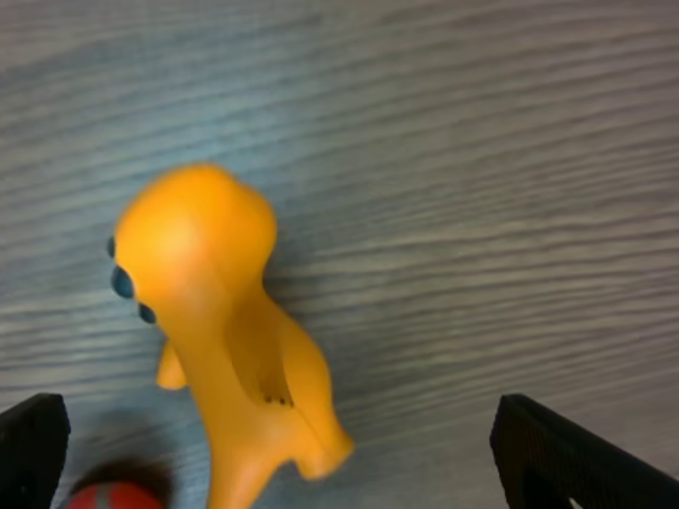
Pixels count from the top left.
**Question:** Does the hand's line of travel pass the orange rubber duck located at [190, 246] at a distance of 0.014m or less? Return a boolean.
**Answer:** false

**Question:** In the direction the gripper is pointing, how far off is the orange rubber duck located at [190, 246]? Round it.
**Answer:** approximately 0.08m

